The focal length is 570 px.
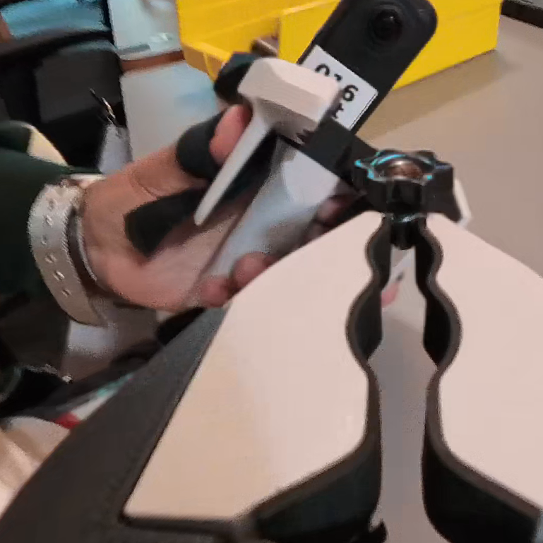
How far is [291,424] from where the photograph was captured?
78mm

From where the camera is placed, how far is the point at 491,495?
0.211 ft

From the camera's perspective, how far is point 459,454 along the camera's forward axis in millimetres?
70

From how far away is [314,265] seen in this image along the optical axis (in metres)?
0.109

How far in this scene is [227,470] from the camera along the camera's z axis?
74mm

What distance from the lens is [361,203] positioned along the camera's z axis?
9.63 inches

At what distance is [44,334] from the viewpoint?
1.475 m

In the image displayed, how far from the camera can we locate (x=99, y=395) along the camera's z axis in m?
0.368
